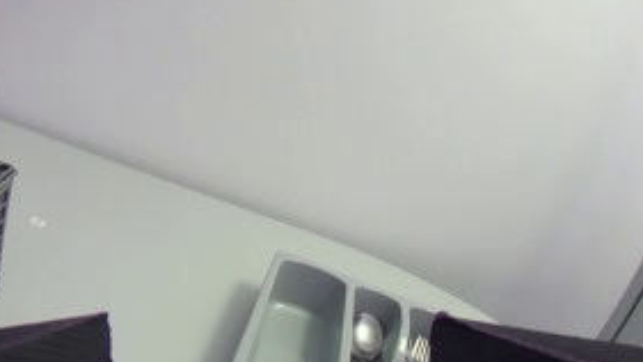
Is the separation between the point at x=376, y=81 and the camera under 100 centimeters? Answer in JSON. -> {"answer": true}
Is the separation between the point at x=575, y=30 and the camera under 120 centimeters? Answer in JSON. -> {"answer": true}
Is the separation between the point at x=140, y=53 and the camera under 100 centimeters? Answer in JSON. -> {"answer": true}
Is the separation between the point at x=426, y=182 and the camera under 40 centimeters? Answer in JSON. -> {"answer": false}
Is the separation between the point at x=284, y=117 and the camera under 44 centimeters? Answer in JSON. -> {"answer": false}
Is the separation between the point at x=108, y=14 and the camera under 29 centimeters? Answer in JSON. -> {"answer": false}
